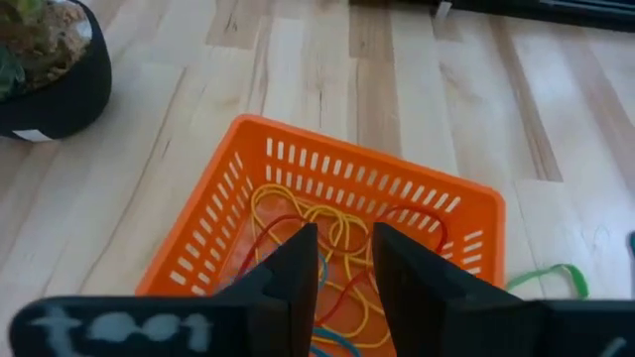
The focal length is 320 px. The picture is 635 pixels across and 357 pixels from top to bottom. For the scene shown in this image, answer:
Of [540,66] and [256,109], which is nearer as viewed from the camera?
[256,109]

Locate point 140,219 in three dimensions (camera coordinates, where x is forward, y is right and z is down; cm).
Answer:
(20.4, -11.5, 2.4)

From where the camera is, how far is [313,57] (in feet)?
0.969

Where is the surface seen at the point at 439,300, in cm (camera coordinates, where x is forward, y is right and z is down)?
(6.2, 2.3, 2.3)

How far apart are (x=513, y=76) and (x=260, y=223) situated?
0.919 ft

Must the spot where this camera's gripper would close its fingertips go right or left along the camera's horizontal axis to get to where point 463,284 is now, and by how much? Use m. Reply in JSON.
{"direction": "right", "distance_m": 0.019}

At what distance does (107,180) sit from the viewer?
215mm

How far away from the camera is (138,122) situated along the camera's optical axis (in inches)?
9.49

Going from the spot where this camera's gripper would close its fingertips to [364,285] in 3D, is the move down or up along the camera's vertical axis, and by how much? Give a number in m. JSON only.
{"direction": "down", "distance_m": 0.043}

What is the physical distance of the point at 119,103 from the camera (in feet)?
0.814

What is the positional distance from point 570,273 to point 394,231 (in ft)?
0.635

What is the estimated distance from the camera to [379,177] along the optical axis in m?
0.186

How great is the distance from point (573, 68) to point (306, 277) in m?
0.391

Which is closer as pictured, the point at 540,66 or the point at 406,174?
the point at 406,174

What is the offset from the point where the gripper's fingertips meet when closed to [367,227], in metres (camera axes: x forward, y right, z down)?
(0.103, 0.021, 0.011)

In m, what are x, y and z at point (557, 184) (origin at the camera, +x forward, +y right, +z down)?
(0.251, 0.187, 0.003)

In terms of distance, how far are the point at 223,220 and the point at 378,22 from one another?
265 millimetres

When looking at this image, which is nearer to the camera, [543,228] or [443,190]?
[443,190]

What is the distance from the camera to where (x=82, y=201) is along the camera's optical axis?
0.677 feet

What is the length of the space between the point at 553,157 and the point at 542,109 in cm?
5.4

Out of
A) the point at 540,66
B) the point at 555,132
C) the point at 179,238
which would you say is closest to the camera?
the point at 179,238

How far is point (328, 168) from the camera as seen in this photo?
7.58 inches

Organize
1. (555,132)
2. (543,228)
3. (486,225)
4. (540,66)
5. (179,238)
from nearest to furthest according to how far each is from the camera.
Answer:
1. (179,238)
2. (486,225)
3. (543,228)
4. (555,132)
5. (540,66)

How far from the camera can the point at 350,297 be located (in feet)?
0.622

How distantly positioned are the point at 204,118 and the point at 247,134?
8.4cm

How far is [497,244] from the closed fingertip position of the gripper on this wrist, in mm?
92

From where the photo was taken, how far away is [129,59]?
0.272 m
